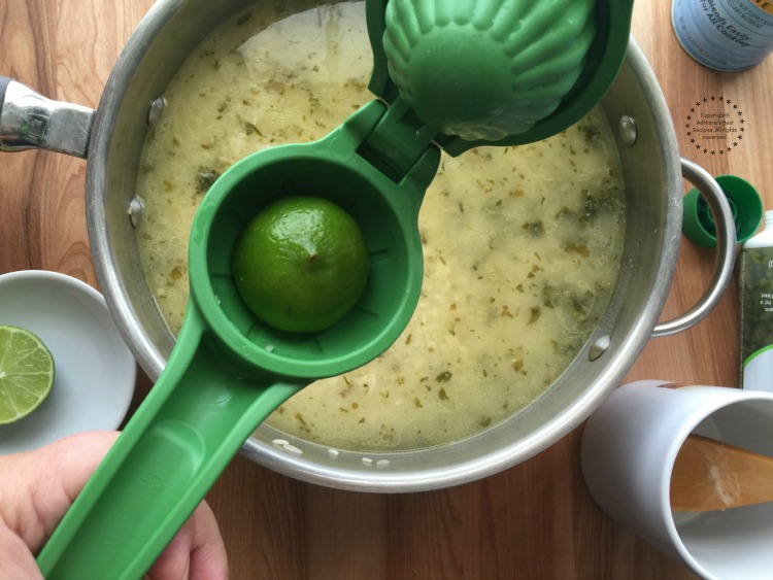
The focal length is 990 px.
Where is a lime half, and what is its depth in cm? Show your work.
Pixel: (301, 264)
Opposite edges: (271, 326), (332, 202)
Apparent size = sqrt((332 - 271)^2 + (326 - 202)^2) = 138 px
Actual size ≈ 5.6 cm
Distance from the camera = focal length * actual size / apparent size = 990 * 5.6 / 138 = 40.2 cm
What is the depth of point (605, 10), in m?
0.373
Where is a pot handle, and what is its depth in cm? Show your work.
Pixel: (723, 250)
Opposite edges: (694, 325), (710, 174)
Apparent size = sqrt((710 - 694)^2 + (325 - 174)^2) = 152 px
Actual size ≈ 7.2 cm
Distance from the camera = focal length * actual size / apparent size = 990 * 7.2 / 152 = 46.9 cm
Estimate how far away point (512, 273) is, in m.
0.517
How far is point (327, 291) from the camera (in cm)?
39.7
